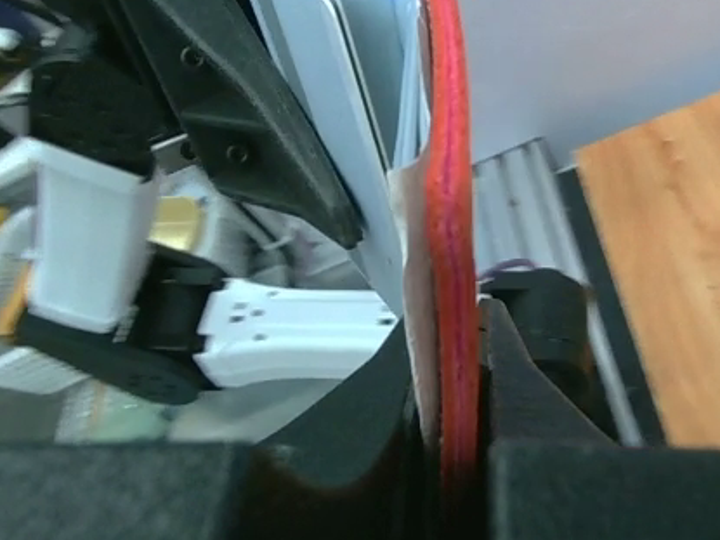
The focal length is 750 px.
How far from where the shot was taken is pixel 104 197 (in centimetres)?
39.5

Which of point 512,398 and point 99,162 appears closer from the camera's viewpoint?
point 512,398

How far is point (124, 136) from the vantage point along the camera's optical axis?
13.53 inches

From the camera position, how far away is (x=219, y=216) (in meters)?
0.80

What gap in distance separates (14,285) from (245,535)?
3.329 ft

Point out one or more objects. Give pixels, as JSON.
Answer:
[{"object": "thin red cover", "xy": [453, 155]}]

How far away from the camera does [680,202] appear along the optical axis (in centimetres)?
62.5

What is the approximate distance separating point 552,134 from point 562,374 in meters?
0.37

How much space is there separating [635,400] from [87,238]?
393mm

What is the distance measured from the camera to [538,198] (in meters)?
0.71

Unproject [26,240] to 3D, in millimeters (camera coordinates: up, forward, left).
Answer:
(40, 1024, 411)

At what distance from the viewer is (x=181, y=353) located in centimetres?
51.9

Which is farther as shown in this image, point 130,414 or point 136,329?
point 130,414

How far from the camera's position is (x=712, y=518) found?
0.03m

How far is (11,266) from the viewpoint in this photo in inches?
38.92

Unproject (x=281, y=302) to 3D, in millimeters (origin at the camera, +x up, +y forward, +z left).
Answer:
(-22, 525, 50)

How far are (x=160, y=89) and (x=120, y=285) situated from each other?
25.3 centimetres

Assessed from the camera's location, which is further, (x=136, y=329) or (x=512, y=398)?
(x=136, y=329)
